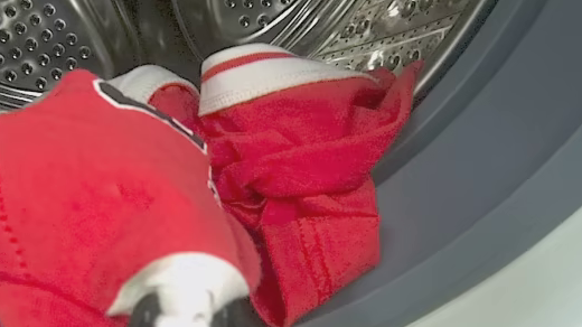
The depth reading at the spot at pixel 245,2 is 0.462 meters.
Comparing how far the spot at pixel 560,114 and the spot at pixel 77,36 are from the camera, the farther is the spot at pixel 77,36.
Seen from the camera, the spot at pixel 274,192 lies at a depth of 0.188 meters.
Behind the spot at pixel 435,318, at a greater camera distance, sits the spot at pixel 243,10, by 0.268 meters.
